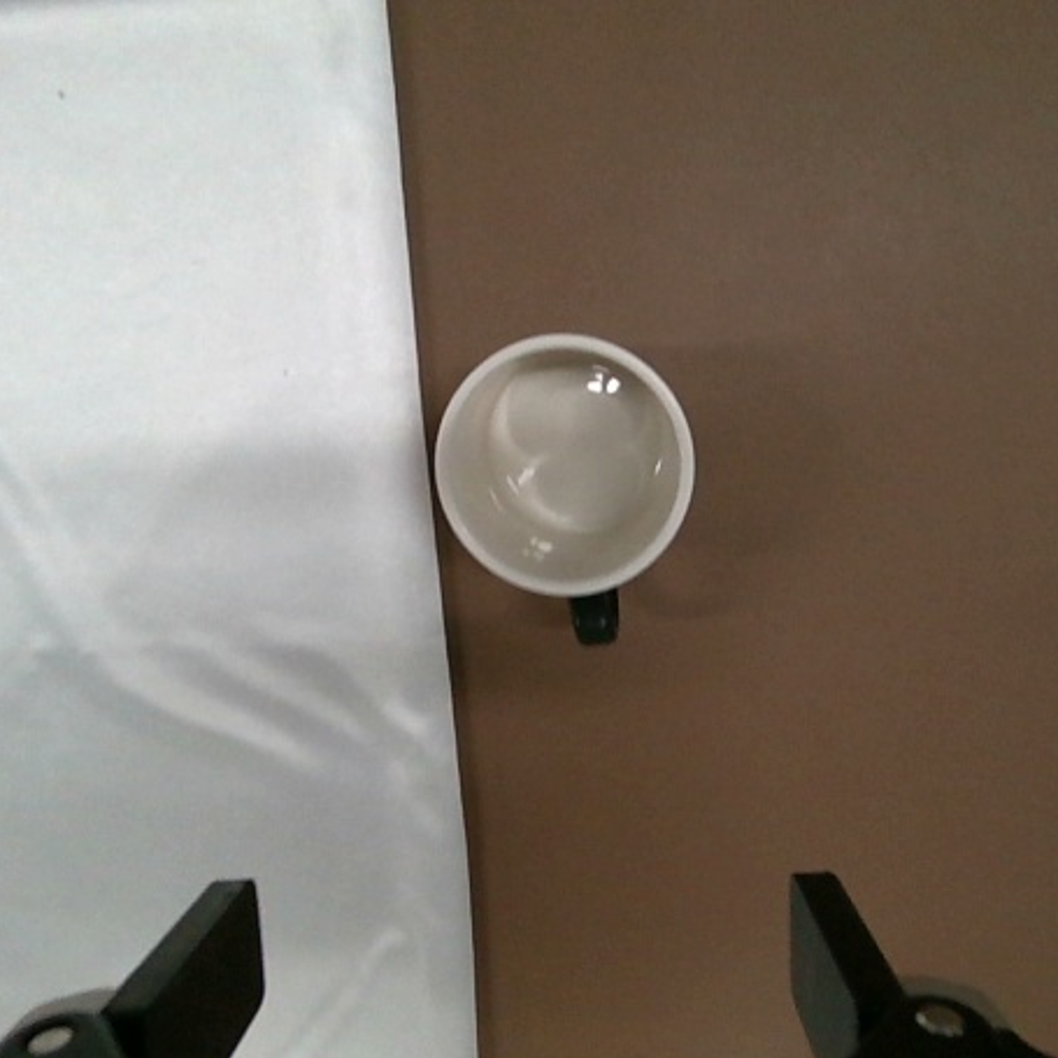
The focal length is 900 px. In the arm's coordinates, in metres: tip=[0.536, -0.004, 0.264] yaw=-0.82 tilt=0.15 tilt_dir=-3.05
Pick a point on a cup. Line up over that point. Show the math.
Cup: at (563, 440)
Going straight down, the gripper lands at: (609, 558)
Offset right in the image ~ -0.020 m
Offset up in the image ~ 0.055 m
Image right, in the arm's axes = (cos(yaw), sin(yaw)) = (cos(-0.82), sin(-0.82)) = (0.682, -0.731)
Image up, in the arm's axes = (-sin(yaw), cos(yaw)) = (0.731, 0.682)
Move = offset right * image right + offset up * image up = -0.020 * (0.682, -0.731) + 0.055 * (0.731, 0.682) = (0.027, 0.052) m
Goal = tip + move = (0.536, -0.004) + (0.027, 0.052) = (0.563, 0.048) m
Length of the move = sqrt(0.027**2 + 0.052**2) = 0.059 m
Already lined up (within 0.02 m)? 0.059 >= 0.02, so no
